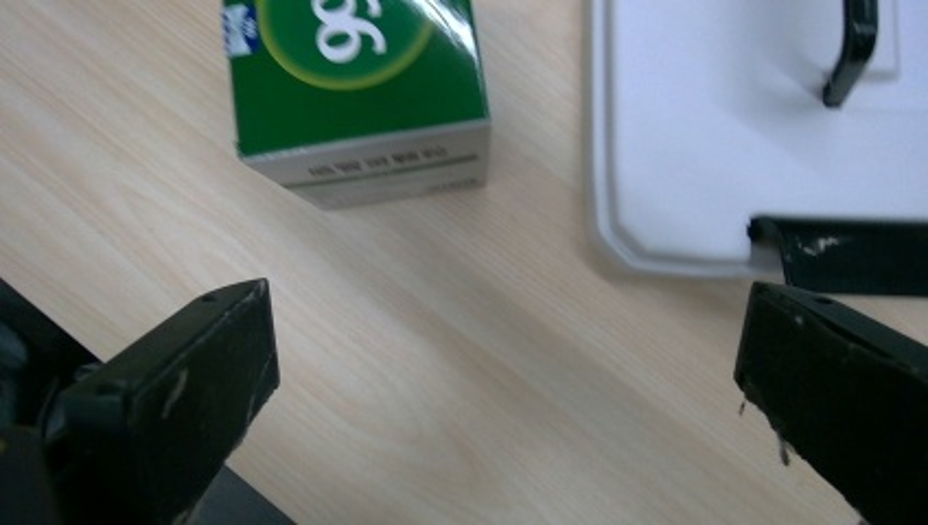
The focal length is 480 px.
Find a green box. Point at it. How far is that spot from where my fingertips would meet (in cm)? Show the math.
Where the fingertips would meet: pixel (500, 290), depth ≈ 11.2 cm
Green box: pixel (360, 92), depth ≈ 13.9 cm
Forward = object depth - fingertip depth = 13.9 - 11.2 = 2.7 cm
Right of the fingertips ≈ -3.9 cm
Down from the fingertips ≈ -5.6 cm
Distance = √(forward² + right² + down²) = √(2.7² + (-3.9)² + (-5.6)²) = 7.3 cm
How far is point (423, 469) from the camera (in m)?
0.202
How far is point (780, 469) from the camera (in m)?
0.198
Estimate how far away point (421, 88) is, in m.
0.138
